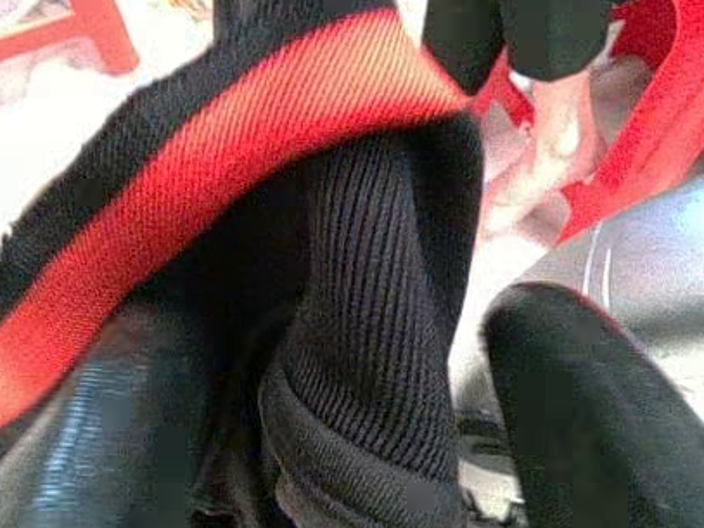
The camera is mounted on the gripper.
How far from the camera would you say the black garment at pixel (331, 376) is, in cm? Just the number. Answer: 7.9
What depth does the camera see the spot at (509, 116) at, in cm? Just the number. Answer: 106.2
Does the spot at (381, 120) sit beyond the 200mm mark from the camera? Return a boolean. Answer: False
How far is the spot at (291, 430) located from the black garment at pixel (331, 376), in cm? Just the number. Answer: 0.9
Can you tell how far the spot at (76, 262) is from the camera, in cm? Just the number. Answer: 7.8
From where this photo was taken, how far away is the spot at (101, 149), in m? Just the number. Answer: 0.073
